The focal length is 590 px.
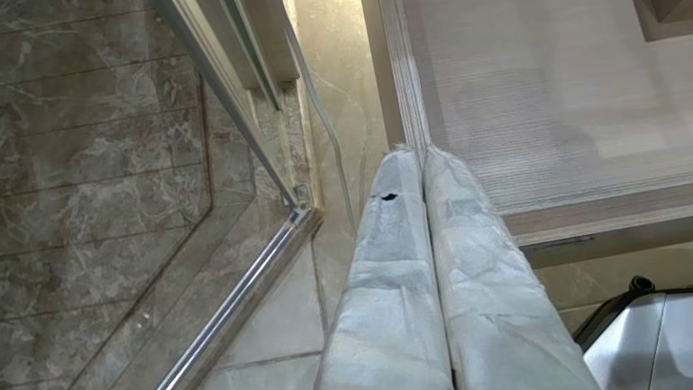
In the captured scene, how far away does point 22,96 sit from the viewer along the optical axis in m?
0.78

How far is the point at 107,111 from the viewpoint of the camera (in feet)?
2.53

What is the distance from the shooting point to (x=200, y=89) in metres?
0.77

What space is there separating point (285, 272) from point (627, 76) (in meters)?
0.44

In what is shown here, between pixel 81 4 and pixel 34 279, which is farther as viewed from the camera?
pixel 81 4

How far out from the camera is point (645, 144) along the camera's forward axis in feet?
1.64

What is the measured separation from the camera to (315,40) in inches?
32.05

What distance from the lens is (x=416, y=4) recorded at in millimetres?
534

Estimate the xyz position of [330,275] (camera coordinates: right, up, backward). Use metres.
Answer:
(-0.021, -0.100, -0.734)

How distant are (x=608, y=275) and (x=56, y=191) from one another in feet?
2.25

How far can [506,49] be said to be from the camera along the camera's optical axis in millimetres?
521

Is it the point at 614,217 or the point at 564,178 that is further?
the point at 564,178

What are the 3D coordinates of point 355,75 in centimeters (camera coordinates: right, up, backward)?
(1.1, 16.2, -80.2)

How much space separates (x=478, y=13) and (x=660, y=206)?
301mm

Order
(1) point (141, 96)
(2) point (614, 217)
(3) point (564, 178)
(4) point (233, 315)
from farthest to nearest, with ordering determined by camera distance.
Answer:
1. (1) point (141, 96)
2. (4) point (233, 315)
3. (3) point (564, 178)
4. (2) point (614, 217)

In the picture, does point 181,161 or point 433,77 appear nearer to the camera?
point 433,77

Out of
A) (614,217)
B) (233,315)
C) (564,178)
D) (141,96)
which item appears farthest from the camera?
(141,96)

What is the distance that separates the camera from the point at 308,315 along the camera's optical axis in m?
0.71

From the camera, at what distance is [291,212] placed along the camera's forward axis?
2.350 feet

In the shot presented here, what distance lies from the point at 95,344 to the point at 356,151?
0.39 metres

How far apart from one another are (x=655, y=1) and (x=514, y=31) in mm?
129

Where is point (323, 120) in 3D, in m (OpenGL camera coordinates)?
(-0.032, 0.099, -0.786)
